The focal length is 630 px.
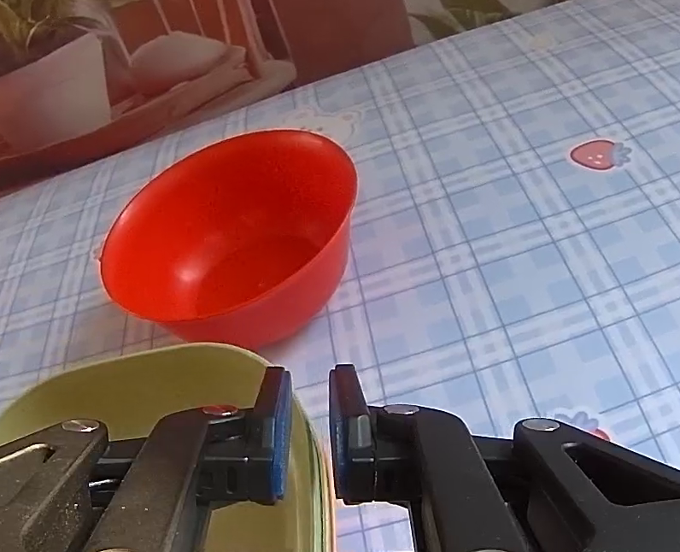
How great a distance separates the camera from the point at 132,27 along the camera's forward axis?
49.0 cm

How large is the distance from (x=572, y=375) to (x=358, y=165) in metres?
0.173

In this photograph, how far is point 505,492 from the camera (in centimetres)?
8.6

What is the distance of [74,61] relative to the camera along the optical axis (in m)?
0.495

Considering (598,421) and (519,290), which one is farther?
(519,290)

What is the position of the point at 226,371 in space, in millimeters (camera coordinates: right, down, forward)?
(-32, 28, 181)

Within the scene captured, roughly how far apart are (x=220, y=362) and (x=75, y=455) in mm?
101

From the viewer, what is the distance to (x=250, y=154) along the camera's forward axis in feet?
0.988

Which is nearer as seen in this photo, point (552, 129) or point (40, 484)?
point (40, 484)

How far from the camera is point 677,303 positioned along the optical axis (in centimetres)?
22.6

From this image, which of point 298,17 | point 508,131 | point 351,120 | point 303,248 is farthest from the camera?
point 298,17

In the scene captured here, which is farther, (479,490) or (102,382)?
(102,382)

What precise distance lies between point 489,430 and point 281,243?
14.1 centimetres

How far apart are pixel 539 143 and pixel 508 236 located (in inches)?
2.73

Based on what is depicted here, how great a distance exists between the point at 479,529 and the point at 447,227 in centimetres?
23.3

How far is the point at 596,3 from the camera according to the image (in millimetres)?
407

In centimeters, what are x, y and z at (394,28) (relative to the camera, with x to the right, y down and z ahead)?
(5.0, -21.8, 53.8)

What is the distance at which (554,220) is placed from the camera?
0.903ft

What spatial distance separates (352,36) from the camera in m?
0.539

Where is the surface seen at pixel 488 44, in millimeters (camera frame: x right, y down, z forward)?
(102, -154, 405)

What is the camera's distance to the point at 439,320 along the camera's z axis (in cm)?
25.7

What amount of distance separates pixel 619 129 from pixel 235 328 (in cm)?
21.7

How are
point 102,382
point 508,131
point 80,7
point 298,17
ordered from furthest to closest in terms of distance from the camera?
point 298,17 > point 80,7 > point 508,131 > point 102,382
